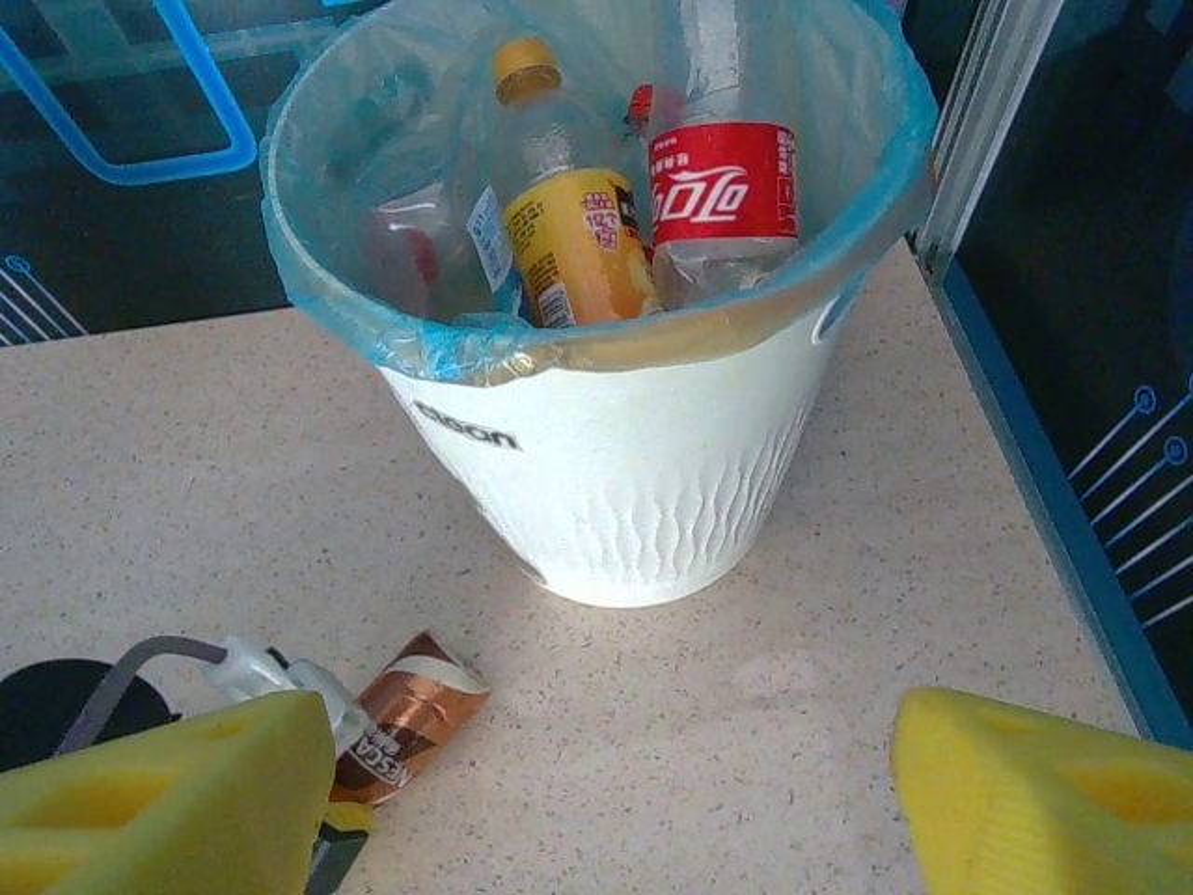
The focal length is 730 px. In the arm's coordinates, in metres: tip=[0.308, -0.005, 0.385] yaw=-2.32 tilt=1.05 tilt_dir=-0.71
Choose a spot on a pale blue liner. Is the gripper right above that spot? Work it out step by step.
Pale blue liner: pixel (336, 282)
Where the gripper would land: (662, 886)
Error right in the image ~ -0.098 m
Error up in the image ~ 0.167 m
Image right, in the arm's axes = (cos(yaw), sin(yaw)) = (cos(-2.32), sin(-2.32)) = (-0.681, -0.732)
Image up, in the arm's axes = (-sin(yaw), cos(yaw)) = (0.732, -0.681)
Move = error right * image right + error up * image up = -0.098 * (-0.681, -0.732) + 0.167 * (0.732, -0.681) = (0.189, -0.042) m
Target = tip + move = (0.308, -0.005) + (0.189, -0.042) = (0.497, -0.047) m
Distance to move = sqrt(0.189**2 + (-0.042)**2) = 0.194 m
Lined up (within 0.02 m)? 0.194 >= 0.02, so no
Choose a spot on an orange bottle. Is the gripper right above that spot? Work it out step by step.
Orange bottle: pixel (569, 235)
Where the gripper would land: (662, 886)
Error right in the image ~ -0.023 m
Error up in the image ~ 0.227 m
Image right, in the arm's axes = (cos(yaw), sin(yaw)) = (cos(-2.32), sin(-2.32)) = (-0.681, -0.732)
Image up, in the arm's axes = (-sin(yaw), cos(yaw)) = (0.732, -0.681)
Move = error right * image right + error up * image up = -0.023 * (-0.681, -0.732) + 0.227 * (0.732, -0.681) = (0.182, -0.138) m
Target = tip + move = (0.308, -0.005) + (0.182, -0.138) = (0.490, -0.143) m
Distance to move = sqrt(0.182**2 + (-0.138)**2) = 0.228 m
Lined up (within 0.02 m)? 0.228 >= 0.02, so no
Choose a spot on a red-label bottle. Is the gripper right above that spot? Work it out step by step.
Red-label bottle: pixel (724, 189)
Where the gripper would land: (662, 886)
Error right in the image ~ 0.042 m
Error up in the image ~ 0.229 m
Image right, in the arm's axes = (cos(yaw), sin(yaw)) = (cos(-2.32), sin(-2.32)) = (-0.681, -0.732)
Image up, in the arm's axes = (-sin(yaw), cos(yaw)) = (0.732, -0.681)
Move = error right * image right + error up * image up = 0.042 * (-0.681, -0.732) + 0.229 * (0.732, -0.681) = (0.139, -0.187) m
Target = tip + move = (0.308, -0.005) + (0.139, -0.187) = (0.447, -0.192) m
Distance to move = sqrt(0.139**2 + (-0.187)**2) = 0.233 m
Lined up (within 0.02 m)? 0.233 >= 0.02, so no
